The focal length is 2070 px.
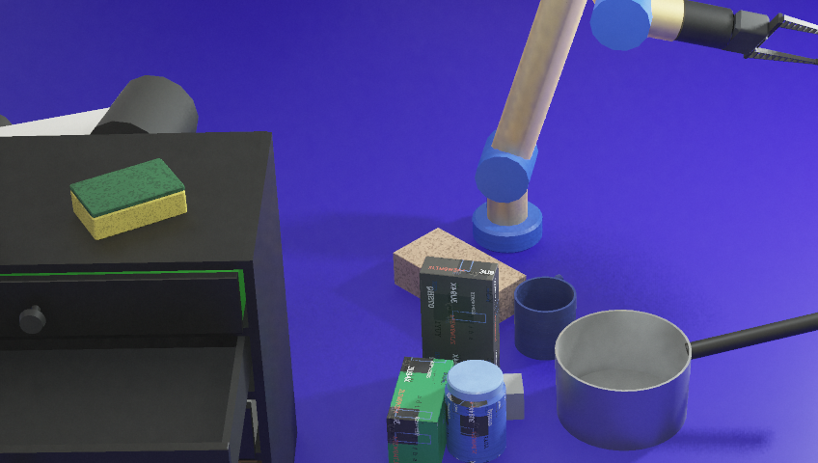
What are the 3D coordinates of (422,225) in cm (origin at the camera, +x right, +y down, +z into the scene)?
(1.9, -0.9, 300.2)

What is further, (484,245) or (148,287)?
(484,245)

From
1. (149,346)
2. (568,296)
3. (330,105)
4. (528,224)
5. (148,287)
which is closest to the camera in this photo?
(148,287)

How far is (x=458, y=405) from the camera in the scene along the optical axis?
2.501 m

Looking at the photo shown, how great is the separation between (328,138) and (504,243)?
1.396 feet

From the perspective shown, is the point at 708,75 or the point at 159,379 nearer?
the point at 159,379

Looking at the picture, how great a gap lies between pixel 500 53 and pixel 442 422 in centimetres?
104.0

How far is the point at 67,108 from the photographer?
10.907 feet

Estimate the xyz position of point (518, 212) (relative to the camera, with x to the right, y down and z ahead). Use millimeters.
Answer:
(155, -27, 2921)

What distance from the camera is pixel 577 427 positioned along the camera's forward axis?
8.445ft

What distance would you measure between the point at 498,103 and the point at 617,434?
2.871ft

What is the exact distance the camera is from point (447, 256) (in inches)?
111.73

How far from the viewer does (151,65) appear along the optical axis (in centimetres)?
343.5

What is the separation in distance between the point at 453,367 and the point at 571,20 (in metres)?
0.514

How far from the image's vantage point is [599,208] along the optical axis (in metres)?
3.022

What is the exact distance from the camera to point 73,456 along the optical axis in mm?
2064

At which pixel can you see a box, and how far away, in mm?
(459, 310), 2604 mm

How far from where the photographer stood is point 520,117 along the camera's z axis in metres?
2.825

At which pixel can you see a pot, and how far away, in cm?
[635, 365], 268.6 cm
